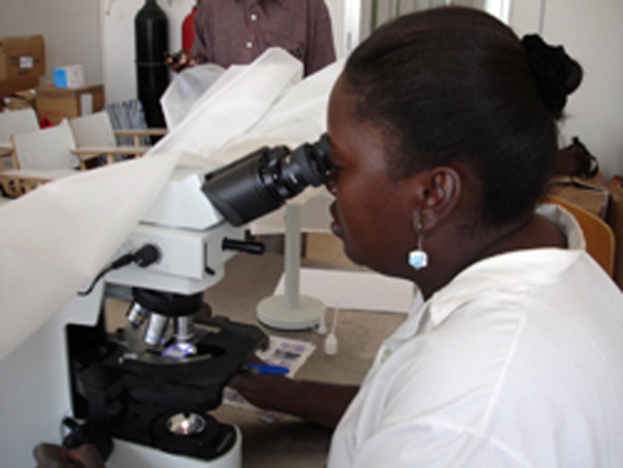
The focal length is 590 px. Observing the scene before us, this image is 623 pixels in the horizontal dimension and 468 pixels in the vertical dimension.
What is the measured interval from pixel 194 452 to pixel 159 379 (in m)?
0.11

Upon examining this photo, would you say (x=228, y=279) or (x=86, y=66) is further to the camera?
(x=86, y=66)

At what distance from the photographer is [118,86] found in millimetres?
5027

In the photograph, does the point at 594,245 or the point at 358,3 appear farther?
the point at 358,3

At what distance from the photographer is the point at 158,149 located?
3.27 feet

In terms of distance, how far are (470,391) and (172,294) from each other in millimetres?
439

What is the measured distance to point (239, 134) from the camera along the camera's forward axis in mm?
1036

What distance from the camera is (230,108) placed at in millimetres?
1055

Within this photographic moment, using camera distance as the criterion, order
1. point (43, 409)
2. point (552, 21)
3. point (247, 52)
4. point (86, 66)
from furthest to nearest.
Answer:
point (86, 66), point (552, 21), point (247, 52), point (43, 409)

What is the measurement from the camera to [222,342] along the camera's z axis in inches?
36.5

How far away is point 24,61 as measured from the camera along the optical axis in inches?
170

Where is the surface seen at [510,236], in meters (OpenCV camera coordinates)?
(0.23, 0.00, 0.68)

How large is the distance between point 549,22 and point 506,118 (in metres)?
3.78

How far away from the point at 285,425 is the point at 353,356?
0.26 meters

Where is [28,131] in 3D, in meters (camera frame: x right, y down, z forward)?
(-1.63, -0.59, 3.39)

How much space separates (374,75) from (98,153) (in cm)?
291

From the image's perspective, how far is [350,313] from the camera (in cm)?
137

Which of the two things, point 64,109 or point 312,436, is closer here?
point 312,436

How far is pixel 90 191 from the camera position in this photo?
0.70 metres

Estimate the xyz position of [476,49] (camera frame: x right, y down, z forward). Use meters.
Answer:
(0.17, -0.19, 0.59)

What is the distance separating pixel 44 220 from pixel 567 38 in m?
4.01

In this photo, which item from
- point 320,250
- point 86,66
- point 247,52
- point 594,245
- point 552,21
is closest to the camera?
point 594,245

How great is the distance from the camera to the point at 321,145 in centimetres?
71
